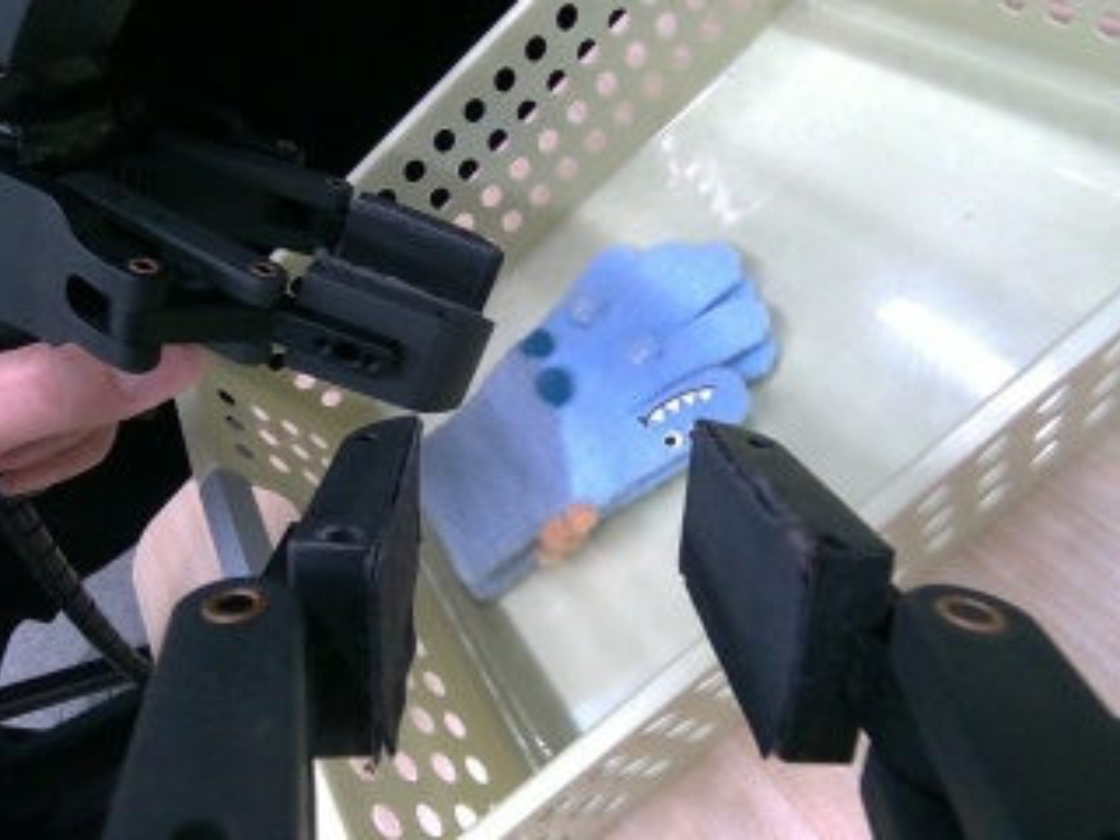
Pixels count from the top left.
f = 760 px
- Let me know the depth of the light blue glove at [642, 358]. Reply in plain English.
- 9.8 inches.
- distance camera the basket at [946, 155]
Reply in plain English.
- The basket at [946, 155] sits about 9.5 inches away.
- Looking at this picture, how long is the light blue glove at [642, 358]? Reply in plain English.
- Somewhere around 5.2 inches.
- The basket at [946, 155] is how far from the light blue glove at [642, 358]? Reply in plain English.
- The distance is about 4.6 inches.
